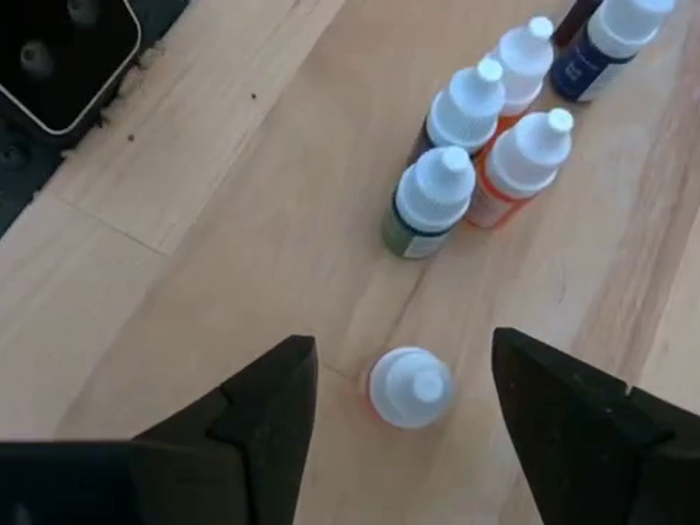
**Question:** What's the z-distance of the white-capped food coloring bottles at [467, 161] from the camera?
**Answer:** ~10.1 cm.

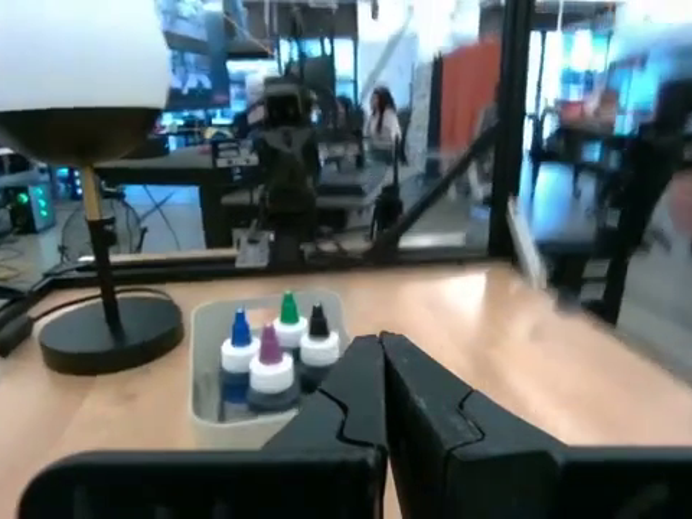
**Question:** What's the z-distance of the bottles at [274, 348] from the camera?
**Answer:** ~28.9 cm.

